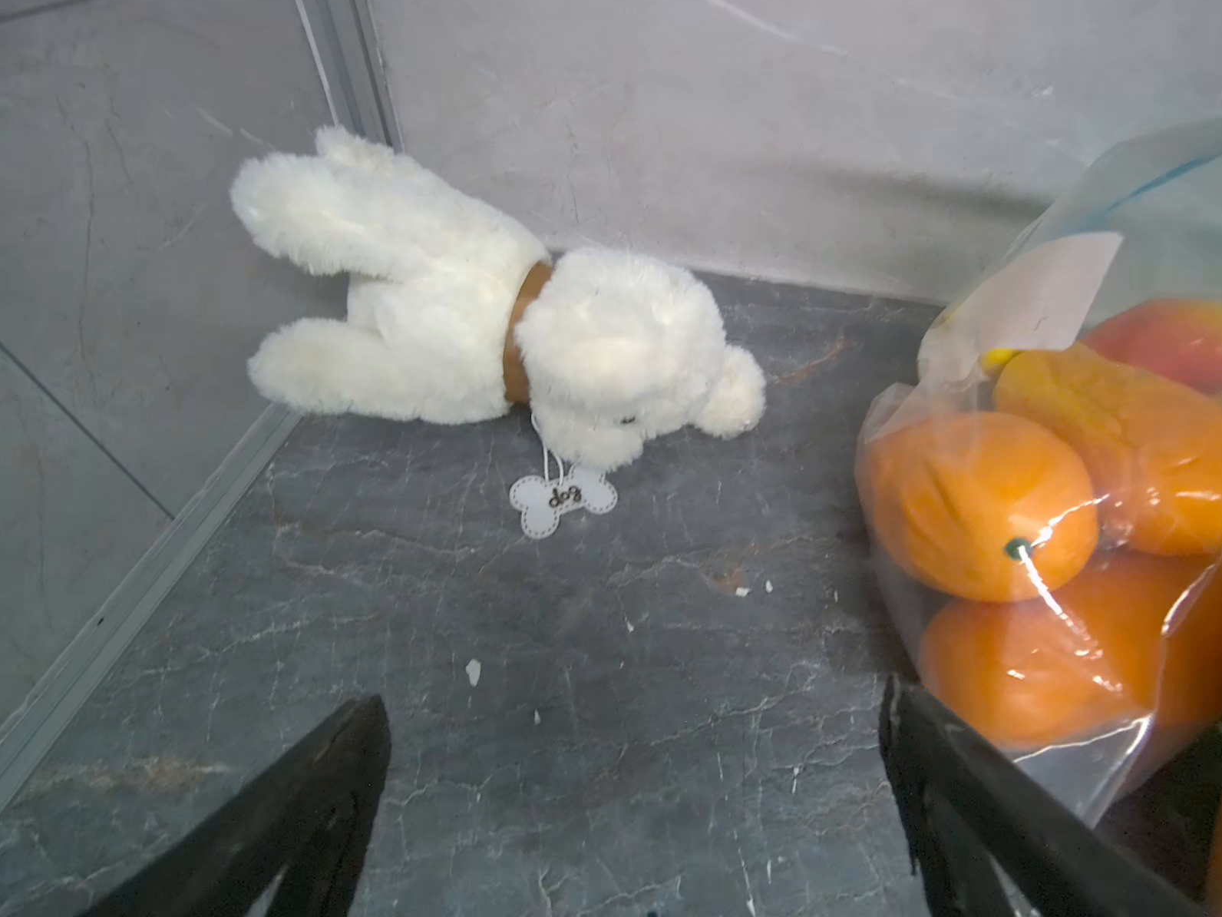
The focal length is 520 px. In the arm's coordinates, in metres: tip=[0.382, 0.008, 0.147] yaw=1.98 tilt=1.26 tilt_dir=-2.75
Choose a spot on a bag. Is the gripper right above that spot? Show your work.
Bag: pixel (1111, 438)
Where the gripper would land: (618, 858)
Offset right in the picture ≈ 0.172 m
Offset up in the picture ≈ 0.098 m
Picture right, in the arm's axes = (cos(yaw), sin(yaw)) = (cos(1.98), sin(1.98)) = (-0.398, 0.917)
Picture up, in the arm's axes = (-sin(yaw), cos(yaw)) = (-0.917, -0.398)
Move = offset right × picture right + offset up × picture up = 0.172 × (-0.398, 0.917) + 0.098 × (-0.917, -0.398) = (-0.158, 0.119) m
New position = tip + move = (0.382, 0.008) + (-0.158, 0.119) = (0.224, 0.127) m
Distance to move = √((-0.158)² + 0.119²) = 0.198 m
Lined up (within 0.02 m)? 0.198 ≥ 0.02, so no
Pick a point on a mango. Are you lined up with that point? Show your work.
Mango: pixel (1172, 461)
Where the gripper would land: (618, 858)
Offset right in the picture ≈ 0.186 m
Offset up in the picture ≈ 0.087 m
Picture right, in the arm's axes = (cos(yaw), sin(yaw)) = (cos(1.98), sin(1.98)) = (-0.398, 0.917)
Picture up, in the arm's axes = (-sin(yaw), cos(yaw)) = (-0.917, -0.398)
Move = offset right × picture right + offset up × picture up = 0.186 × (-0.398, 0.917) + 0.087 × (-0.917, -0.398) = (-0.154, 0.136) m
New position = tip + move = (0.382, 0.008) + (-0.154, 0.136) = (0.228, 0.144) m
Distance to move = √((-0.154)² + 0.136²) = 0.205 m
Lined up (within 0.02 m)? 0.205 ≥ 0.02, so no
